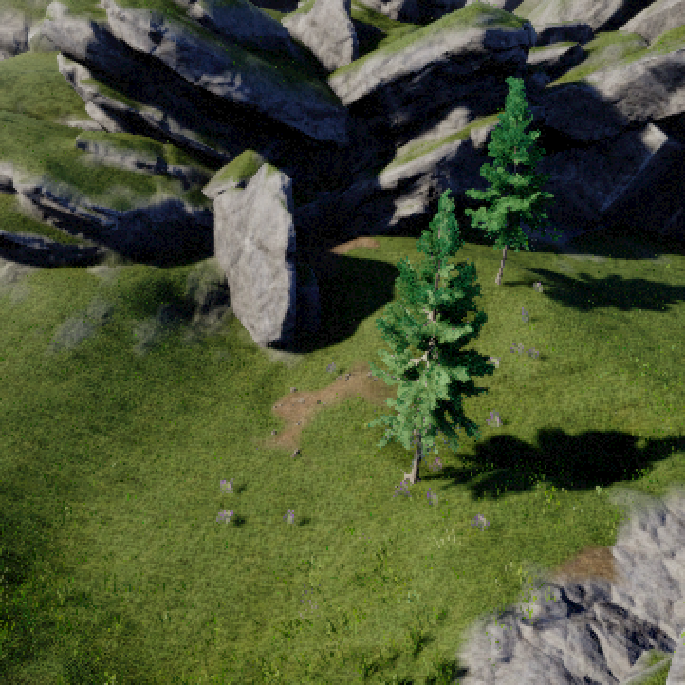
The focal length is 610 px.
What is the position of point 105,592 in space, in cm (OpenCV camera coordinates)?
(-754, 779, 2137)

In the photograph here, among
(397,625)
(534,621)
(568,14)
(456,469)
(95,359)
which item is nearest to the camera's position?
(534,621)

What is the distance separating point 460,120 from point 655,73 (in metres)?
12.7

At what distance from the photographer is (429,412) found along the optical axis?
764 inches

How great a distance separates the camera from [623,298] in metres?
31.6

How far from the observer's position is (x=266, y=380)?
30649 mm

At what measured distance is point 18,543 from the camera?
895 inches

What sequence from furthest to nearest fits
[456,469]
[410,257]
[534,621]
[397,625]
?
[410,257]
[456,469]
[397,625]
[534,621]

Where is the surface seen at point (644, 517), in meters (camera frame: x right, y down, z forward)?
(9.06, 5.06, 18.74)

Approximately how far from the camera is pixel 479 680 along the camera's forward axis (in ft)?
47.5

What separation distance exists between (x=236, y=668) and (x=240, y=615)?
1919mm

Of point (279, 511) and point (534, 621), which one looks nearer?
point (534, 621)

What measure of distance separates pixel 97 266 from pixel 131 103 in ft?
33.7

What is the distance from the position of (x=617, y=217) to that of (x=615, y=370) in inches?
749

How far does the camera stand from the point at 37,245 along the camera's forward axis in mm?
32639

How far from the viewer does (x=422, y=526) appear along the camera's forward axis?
20793 millimetres

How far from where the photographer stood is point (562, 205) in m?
40.0

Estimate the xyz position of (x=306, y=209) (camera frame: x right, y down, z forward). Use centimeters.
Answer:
(-215, -830, 3648)

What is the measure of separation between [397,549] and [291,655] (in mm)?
4266

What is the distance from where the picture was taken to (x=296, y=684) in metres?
17.3

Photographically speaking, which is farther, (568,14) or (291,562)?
(568,14)

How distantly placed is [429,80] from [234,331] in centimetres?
1784

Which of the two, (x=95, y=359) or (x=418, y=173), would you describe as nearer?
(x=95, y=359)
